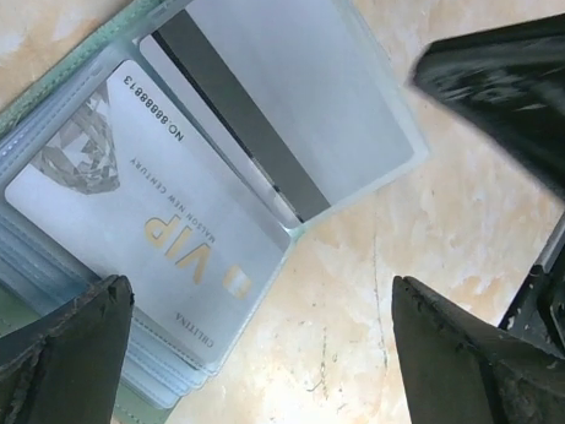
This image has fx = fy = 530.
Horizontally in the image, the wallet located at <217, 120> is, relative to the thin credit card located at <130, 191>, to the right.
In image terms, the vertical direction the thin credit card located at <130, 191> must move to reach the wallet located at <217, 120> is up.
